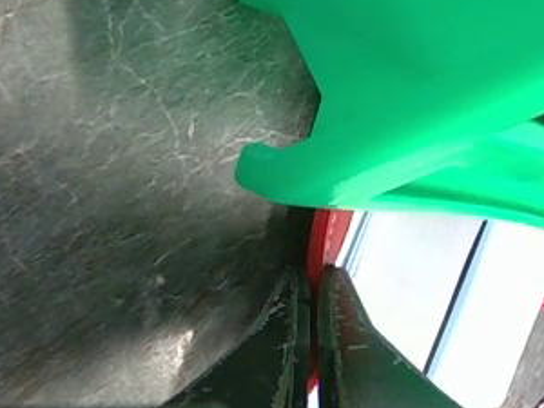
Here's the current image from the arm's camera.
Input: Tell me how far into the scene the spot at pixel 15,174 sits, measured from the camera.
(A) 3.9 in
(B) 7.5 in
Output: (A)
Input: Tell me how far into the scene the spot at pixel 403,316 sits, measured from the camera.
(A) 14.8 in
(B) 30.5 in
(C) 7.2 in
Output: (C)
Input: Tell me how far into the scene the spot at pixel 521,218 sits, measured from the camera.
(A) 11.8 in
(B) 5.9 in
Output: (B)
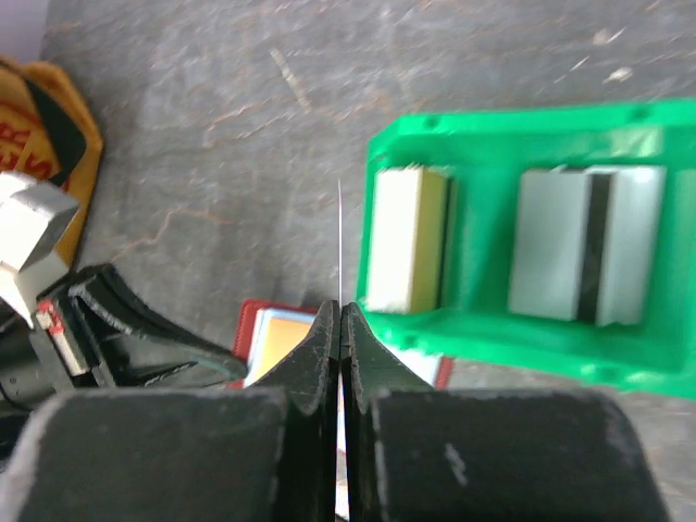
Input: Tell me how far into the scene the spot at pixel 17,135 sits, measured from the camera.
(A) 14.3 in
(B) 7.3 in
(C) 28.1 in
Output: (A)
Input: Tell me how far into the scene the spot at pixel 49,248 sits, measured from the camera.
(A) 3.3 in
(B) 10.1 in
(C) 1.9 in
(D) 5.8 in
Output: (B)
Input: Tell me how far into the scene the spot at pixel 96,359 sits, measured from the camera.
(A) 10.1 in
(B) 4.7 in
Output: (A)
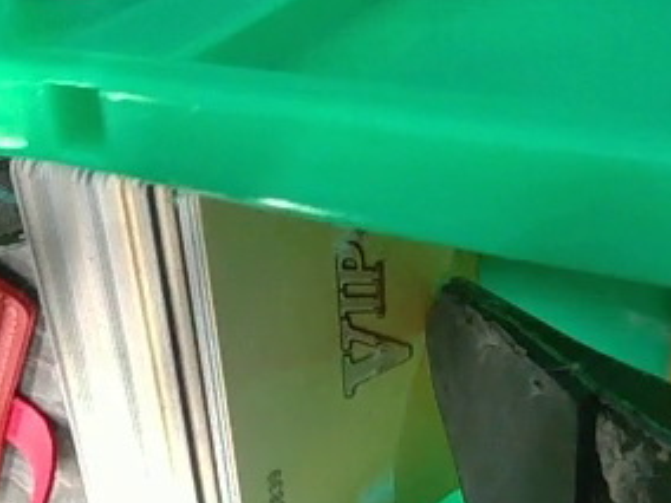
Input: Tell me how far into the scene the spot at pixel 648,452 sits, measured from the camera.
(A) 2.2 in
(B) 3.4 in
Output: (B)
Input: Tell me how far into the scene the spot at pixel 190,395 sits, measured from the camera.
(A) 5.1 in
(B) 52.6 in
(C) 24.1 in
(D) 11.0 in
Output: (A)
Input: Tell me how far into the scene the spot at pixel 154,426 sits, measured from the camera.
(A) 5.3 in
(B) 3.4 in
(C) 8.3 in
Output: (A)
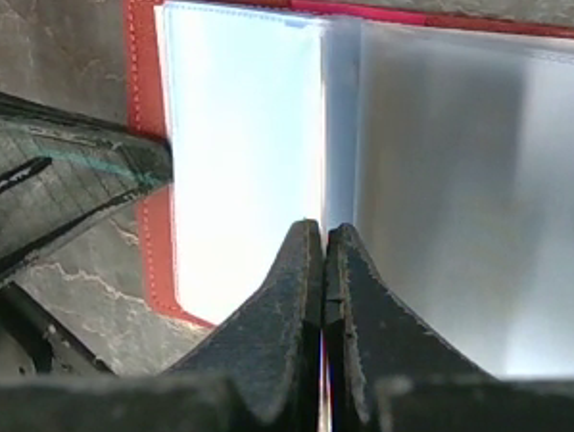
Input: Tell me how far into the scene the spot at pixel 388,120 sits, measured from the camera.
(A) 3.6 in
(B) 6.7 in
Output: (B)
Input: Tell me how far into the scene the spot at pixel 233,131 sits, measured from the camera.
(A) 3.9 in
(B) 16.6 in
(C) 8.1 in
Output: (C)
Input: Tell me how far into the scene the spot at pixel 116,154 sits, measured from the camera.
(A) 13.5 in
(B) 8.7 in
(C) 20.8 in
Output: (B)
